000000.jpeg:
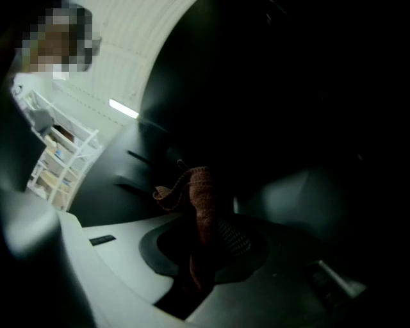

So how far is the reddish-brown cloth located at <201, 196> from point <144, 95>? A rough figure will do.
approximately 215 millimetres
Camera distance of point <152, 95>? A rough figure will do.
approximately 151 millimetres
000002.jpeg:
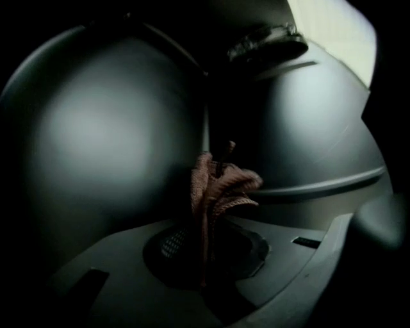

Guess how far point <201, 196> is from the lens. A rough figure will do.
approximately 102 millimetres
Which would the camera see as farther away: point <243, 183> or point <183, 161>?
point <183, 161>
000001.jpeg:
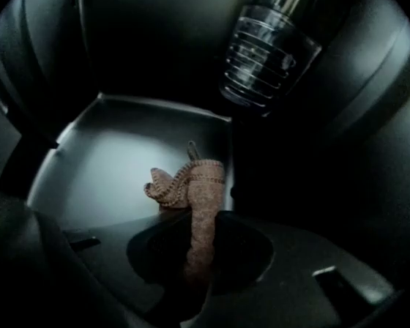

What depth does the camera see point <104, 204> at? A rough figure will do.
approximately 104 millimetres
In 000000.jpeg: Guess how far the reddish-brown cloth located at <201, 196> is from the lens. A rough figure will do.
approximately 95 millimetres
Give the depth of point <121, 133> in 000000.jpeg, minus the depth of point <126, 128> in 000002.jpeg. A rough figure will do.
69 millimetres
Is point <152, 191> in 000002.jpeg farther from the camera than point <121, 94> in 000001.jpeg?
no
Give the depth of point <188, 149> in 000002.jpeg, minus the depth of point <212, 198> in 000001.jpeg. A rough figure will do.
69 millimetres
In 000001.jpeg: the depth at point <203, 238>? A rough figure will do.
approximately 90 millimetres
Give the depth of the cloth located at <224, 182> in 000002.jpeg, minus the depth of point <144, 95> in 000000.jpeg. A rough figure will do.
-52 millimetres
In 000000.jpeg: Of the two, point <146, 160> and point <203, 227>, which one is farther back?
point <146, 160>
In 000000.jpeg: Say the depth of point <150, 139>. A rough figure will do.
approximately 185 millimetres
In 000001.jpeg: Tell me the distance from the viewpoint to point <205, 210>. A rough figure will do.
approximately 93 millimetres
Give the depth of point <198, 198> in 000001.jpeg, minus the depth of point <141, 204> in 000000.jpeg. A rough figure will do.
-34 millimetres
